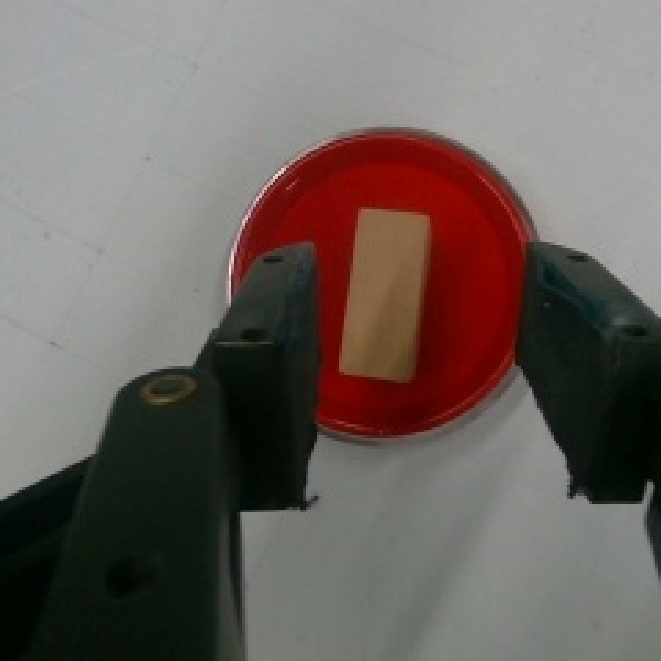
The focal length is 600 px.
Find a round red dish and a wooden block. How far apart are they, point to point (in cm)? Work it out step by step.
Round red dish: pixel (403, 172), depth: about 15.2 cm
Wooden block: pixel (389, 254), depth: about 12.6 cm
Gap in the image plane: about 2.5 cm
Depth gap = 15.2 - 12.6 = 2.6 cm
Straight-line distance = sqrt(gap in the image plane^2 + depth gap^2) = sqrt(2.5^2 + 2.6^2) = 3.6 cm
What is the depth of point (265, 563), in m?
0.163
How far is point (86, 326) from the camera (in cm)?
17.2
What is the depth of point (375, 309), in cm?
12.6
